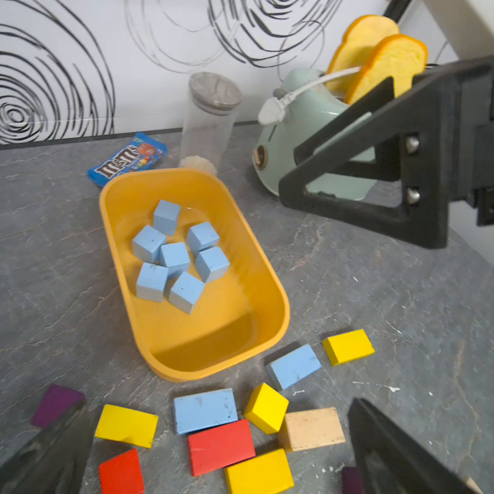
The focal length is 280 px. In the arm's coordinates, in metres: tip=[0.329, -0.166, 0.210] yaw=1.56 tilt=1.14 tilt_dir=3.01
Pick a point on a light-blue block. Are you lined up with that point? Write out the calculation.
Light-blue block: pixel (203, 410)
Going straight down, the gripper lands at: (161, 448)
Offset right in the picture ≈ 0.036 m
Offset up in the picture ≈ 0.028 m
Picture right, in the arm's axes = (cos(yaw), sin(yaw)) = (cos(1.56), sin(1.56)) = (0.011, 1.000)
Picture up, in the arm's axes = (-sin(yaw), cos(yaw)) = (-1.000, 0.011)
Move = offset right * picture right + offset up * picture up = 0.036 * (0.011, 1.000) + 0.028 * (-1.000, 0.011) = (-0.028, 0.036) m
Goal = tip + move = (0.329, -0.166) + (-0.028, 0.036) = (0.301, -0.130) m
Length of the move = sqrt((-0.028)^2 + 0.036^2) = 0.046 m
Lined up (within 0.02 m)? 0.046 >= 0.02, so no
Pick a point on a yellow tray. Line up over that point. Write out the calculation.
Yellow tray: pixel (236, 323)
Going straight down, the gripper lands at: (161, 448)
Offset right in the picture ≈ 0.076 m
Offset up in the picture ≈ 0.120 m
Picture right, in the arm's axes = (cos(yaw), sin(yaw)) = (cos(1.56), sin(1.56)) = (0.011, 1.000)
Picture up, in the arm's axes = (-sin(yaw), cos(yaw)) = (-1.000, 0.011)
Move = offset right * picture right + offset up * picture up = 0.076 * (0.011, 1.000) + 0.120 * (-1.000, 0.011) = (-0.119, 0.077) m
Goal = tip + move = (0.329, -0.166) + (-0.119, 0.077) = (0.210, -0.089) m
Length of the move = sqrt((-0.119)^2 + 0.077^2) = 0.142 m
Lined up already (within 0.02 m)? 0.142 >= 0.02, so no
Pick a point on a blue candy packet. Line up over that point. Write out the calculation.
Blue candy packet: pixel (135, 158)
Going straight down, the gripper lands at: (161, 448)
Offset right in the picture ≈ -0.089 m
Offset up in the picture ≈ 0.359 m
Picture right, in the arm's axes = (cos(yaw), sin(yaw)) = (cos(1.56), sin(1.56)) = (0.011, 1.000)
Picture up, in the arm's axes = (-sin(yaw), cos(yaw)) = (-1.000, 0.011)
Move = offset right * picture right + offset up * picture up = -0.089 * (0.011, 1.000) + 0.359 * (-1.000, 0.011) = (-0.360, -0.085) m
Goal = tip + move = (0.329, -0.166) + (-0.360, -0.085) = (-0.031, -0.251) m
Length of the move = sqrt((-0.360)^2 + (-0.085)^2) = 0.370 m
Lined up already (within 0.02 m)? 0.370 >= 0.02, so no
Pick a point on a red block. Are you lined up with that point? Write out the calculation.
Red block: pixel (220, 446)
Going straight down, the gripper lands at: (161, 448)
Offset right in the picture ≈ 0.052 m
Offset up in the picture ≈ 0.002 m
Picture right, in the arm's axes = (cos(yaw), sin(yaw)) = (cos(1.56), sin(1.56)) = (0.011, 1.000)
Picture up, in the arm's axes = (-sin(yaw), cos(yaw)) = (-1.000, 0.011)
Move = offset right * picture right + offset up * picture up = 0.052 * (0.011, 1.000) + 0.002 * (-1.000, 0.011) = (-0.001, 0.052) m
Goal = tip + move = (0.329, -0.166) + (-0.001, 0.052) = (0.328, -0.114) m
Length of the move = sqrt((-0.001)^2 + 0.052^2) = 0.052 m
Lined up (within 0.02 m)? 0.052 >= 0.02, so no
